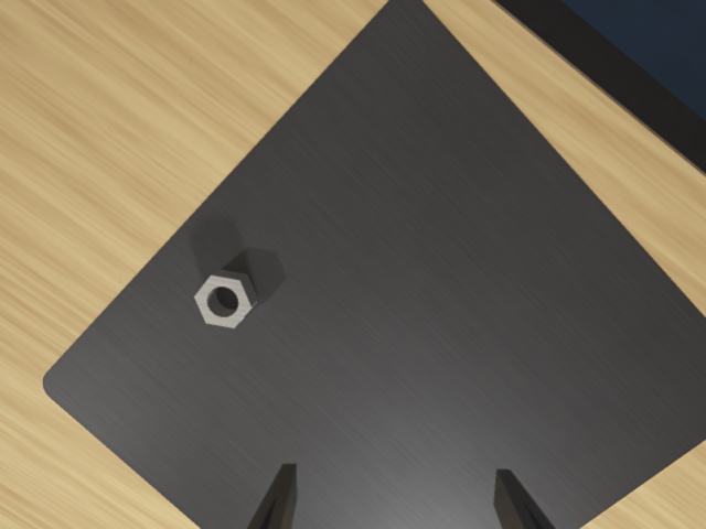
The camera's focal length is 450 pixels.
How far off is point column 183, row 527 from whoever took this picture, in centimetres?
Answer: around 27.6 centimetres
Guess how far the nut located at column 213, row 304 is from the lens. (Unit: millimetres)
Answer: around 237 millimetres
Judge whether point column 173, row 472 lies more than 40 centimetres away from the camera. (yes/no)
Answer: no
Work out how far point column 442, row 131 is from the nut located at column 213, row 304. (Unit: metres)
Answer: around 0.145 metres
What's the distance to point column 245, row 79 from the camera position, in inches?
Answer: around 8.6 inches
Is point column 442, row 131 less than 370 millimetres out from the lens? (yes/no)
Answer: yes
